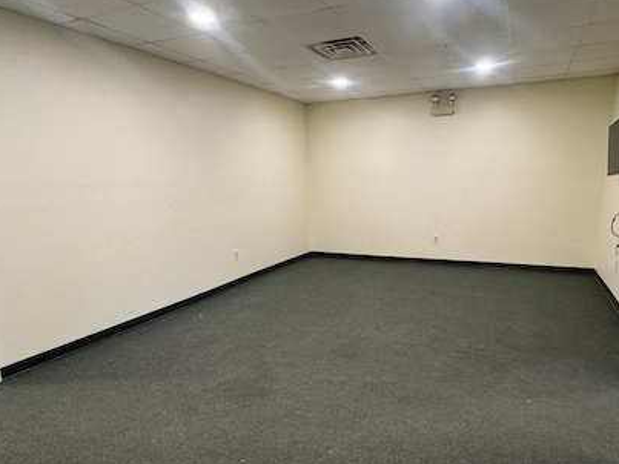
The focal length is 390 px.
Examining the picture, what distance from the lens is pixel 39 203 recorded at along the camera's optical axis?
3.34 metres

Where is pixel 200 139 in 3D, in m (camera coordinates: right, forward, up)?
(-1.19, 4.78, 1.03)

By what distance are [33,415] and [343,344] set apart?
2.13 meters

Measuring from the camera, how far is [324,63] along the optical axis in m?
4.34

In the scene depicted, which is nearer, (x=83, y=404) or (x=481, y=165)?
(x=83, y=404)

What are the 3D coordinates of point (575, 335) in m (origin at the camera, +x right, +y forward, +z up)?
(2.39, 3.12, -0.93)

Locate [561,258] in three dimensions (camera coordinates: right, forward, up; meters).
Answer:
(3.67, 5.16, -0.40)

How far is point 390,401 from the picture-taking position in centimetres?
240

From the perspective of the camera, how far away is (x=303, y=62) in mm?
4299

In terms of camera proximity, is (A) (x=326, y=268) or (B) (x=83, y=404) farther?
(A) (x=326, y=268)

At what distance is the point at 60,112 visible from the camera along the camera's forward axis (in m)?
3.49

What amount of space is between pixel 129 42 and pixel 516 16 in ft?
10.8

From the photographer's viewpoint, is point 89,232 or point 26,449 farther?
point 89,232

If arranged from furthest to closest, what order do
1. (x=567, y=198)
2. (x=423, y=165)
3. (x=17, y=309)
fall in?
(x=423, y=165) > (x=567, y=198) > (x=17, y=309)

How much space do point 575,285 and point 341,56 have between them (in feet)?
13.0

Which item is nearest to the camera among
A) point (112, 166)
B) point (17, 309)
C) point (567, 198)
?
point (17, 309)

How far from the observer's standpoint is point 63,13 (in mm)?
3216

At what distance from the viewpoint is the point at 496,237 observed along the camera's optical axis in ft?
18.2

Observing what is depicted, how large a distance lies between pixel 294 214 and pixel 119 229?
3.12 meters

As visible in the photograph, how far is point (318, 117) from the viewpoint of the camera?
6.68m

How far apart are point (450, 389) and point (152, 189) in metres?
3.40

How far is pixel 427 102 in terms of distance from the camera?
580cm

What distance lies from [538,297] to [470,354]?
1863 millimetres
